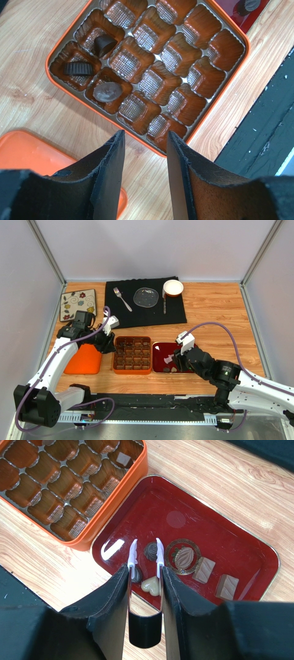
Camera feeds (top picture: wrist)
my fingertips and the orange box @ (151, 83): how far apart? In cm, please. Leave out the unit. 13.7
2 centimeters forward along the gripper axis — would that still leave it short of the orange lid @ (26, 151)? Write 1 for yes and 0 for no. 1
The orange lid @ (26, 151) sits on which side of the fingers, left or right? left
